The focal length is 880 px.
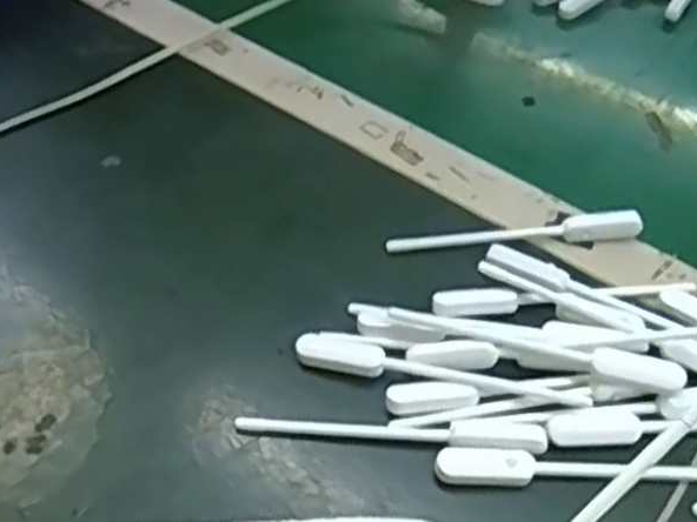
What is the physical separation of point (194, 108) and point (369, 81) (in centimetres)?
16.0

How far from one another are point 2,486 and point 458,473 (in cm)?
20.2

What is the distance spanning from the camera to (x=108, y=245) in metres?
0.49

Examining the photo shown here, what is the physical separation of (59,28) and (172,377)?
319 millimetres

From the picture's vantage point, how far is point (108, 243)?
491mm

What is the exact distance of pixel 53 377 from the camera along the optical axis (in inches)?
17.04

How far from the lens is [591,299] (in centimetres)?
45.7

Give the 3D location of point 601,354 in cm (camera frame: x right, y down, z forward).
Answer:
(12.1, 4.5, 41.5)

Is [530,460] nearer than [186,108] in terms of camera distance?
Yes

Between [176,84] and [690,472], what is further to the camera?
[176,84]

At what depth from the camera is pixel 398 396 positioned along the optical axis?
0.42m

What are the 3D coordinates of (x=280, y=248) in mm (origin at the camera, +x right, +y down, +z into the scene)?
(-38, -7, 492)

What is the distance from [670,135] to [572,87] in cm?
7.4

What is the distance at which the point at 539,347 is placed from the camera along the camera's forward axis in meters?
0.42

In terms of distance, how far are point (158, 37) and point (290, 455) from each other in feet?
1.12

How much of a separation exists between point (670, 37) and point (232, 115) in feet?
1.11

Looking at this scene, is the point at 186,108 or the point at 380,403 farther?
the point at 186,108

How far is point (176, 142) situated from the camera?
0.55m

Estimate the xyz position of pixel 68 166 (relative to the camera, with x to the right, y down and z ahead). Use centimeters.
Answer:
(-16.6, -5.6, 53.0)

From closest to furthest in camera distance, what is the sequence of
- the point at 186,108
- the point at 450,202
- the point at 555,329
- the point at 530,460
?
the point at 530,460 < the point at 555,329 < the point at 450,202 < the point at 186,108

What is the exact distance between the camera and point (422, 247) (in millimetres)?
484

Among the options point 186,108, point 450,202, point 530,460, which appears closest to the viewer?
point 530,460

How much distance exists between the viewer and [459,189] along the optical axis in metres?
0.53
